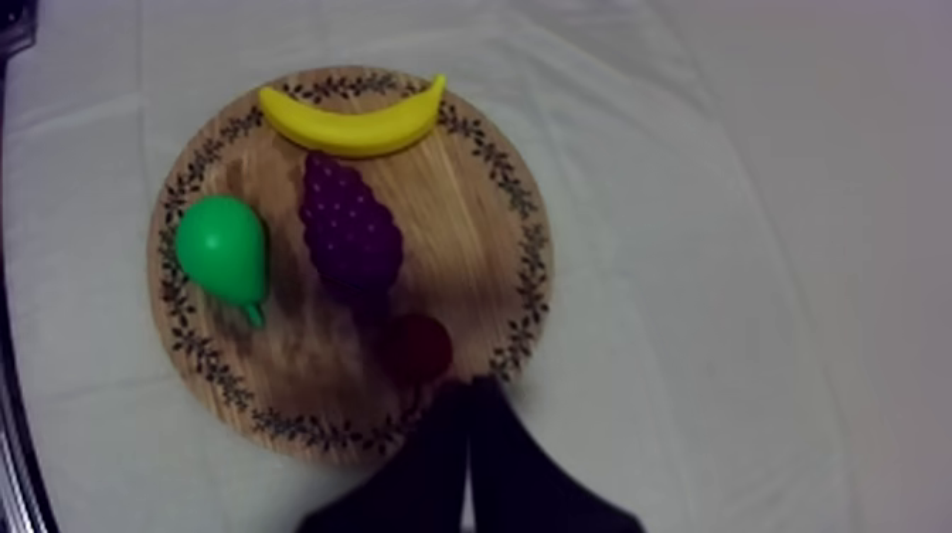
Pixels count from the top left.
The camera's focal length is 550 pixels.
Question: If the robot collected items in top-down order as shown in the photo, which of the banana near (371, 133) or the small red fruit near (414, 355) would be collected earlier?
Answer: the banana

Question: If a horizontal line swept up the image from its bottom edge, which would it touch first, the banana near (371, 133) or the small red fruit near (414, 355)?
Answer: the small red fruit

